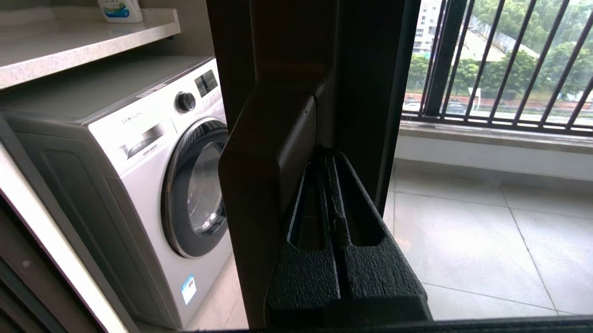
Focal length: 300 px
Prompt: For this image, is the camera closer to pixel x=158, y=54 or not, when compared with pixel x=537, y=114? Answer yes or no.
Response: Yes

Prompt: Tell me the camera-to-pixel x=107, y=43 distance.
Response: 84.0 centimetres

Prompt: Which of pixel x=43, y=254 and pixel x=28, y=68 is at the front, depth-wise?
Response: Pixel x=43, y=254

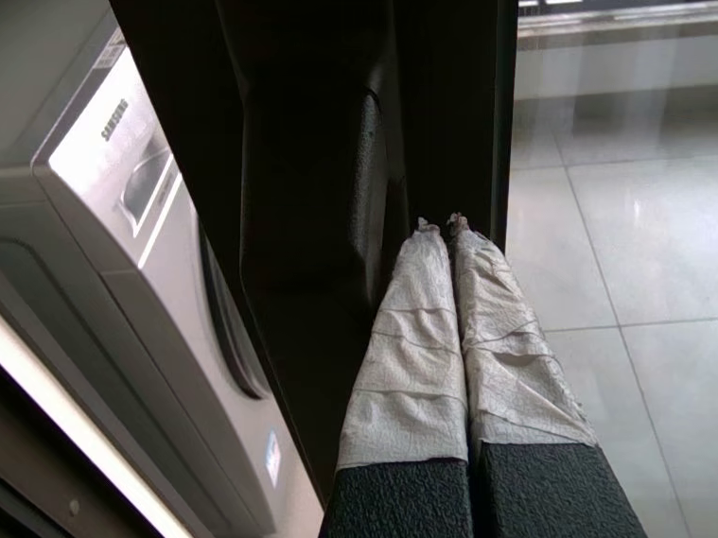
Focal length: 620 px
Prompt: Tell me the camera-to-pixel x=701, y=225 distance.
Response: 144.2 centimetres

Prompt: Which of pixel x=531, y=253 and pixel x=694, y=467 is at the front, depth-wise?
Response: Pixel x=694, y=467

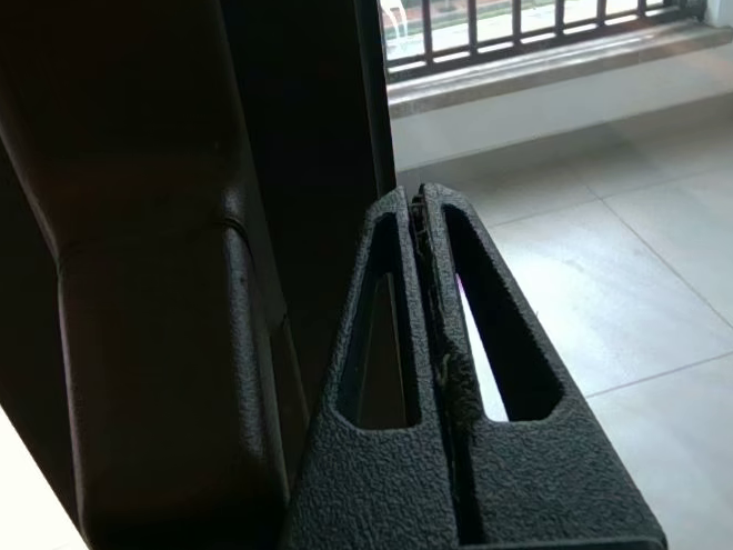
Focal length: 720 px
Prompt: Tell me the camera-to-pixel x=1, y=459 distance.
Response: 128.9 centimetres

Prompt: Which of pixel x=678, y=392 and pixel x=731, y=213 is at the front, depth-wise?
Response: Pixel x=678, y=392

